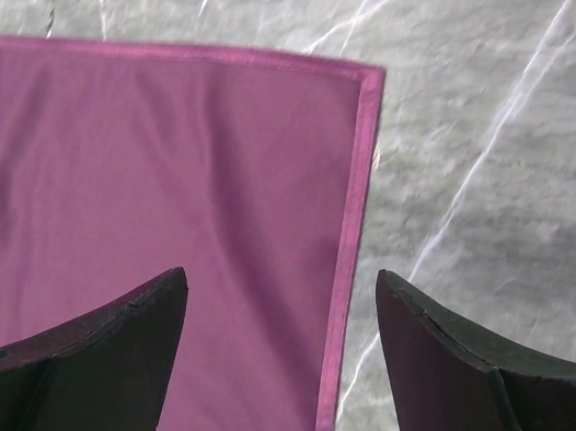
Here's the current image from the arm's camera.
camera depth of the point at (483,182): 17.4 cm
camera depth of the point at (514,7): 16.2 cm
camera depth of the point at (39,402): 6.6 cm
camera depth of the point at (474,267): 17.9 cm
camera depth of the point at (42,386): 6.7 cm
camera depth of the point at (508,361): 7.1 cm
